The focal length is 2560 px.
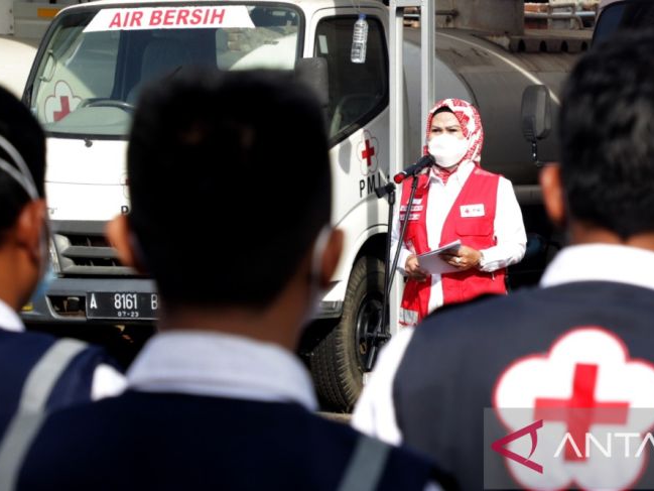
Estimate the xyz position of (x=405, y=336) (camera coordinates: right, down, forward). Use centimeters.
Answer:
(11, 13, 366)

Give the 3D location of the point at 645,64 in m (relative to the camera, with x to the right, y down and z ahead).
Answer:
(0.43, -0.25, 3.48)

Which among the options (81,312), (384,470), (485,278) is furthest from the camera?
(81,312)

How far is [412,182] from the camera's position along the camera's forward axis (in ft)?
39.7

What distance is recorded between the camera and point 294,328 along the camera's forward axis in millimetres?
3027

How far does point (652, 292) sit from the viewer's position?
349cm

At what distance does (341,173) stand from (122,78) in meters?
1.76

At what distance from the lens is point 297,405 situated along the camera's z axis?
2840 millimetres

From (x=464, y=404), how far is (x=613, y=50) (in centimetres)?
53

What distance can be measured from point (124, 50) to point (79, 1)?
15.6ft

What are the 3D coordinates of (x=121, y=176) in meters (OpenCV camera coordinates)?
(-1.20, -0.40, 14.91)

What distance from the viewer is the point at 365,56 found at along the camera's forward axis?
15.9 meters

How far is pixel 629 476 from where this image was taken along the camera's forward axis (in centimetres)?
350

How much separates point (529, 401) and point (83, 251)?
11.5 m

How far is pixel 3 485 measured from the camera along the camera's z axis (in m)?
2.87

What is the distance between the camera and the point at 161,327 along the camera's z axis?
119 inches

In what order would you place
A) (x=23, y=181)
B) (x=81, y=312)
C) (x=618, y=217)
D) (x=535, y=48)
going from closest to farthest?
(x=618, y=217) → (x=23, y=181) → (x=81, y=312) → (x=535, y=48)

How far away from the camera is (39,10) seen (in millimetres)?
19948

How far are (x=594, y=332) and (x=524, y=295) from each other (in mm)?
182

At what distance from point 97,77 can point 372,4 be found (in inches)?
80.9

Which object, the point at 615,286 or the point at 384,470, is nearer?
the point at 384,470

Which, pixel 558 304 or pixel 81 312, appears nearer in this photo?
pixel 558 304
